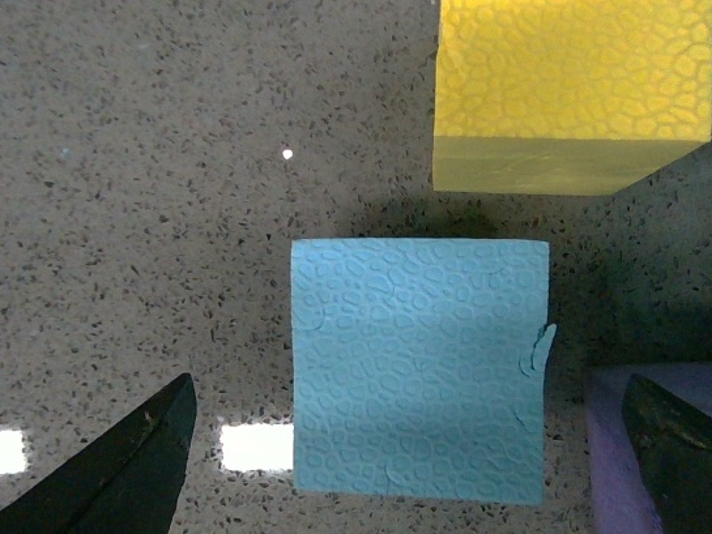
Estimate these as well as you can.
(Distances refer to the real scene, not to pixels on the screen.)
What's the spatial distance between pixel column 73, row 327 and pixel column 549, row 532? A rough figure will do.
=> Approximately 176 mm
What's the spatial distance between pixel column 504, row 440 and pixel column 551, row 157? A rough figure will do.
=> Approximately 65 mm
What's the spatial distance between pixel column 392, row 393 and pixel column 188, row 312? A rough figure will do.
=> Approximately 94 mm
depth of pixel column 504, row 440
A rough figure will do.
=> Approximately 111 mm
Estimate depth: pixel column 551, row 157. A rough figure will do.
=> Approximately 121 mm
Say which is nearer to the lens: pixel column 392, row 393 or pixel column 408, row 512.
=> Pixel column 392, row 393
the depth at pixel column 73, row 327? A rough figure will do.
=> Approximately 186 mm
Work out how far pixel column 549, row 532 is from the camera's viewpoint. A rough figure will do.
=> Approximately 162 mm
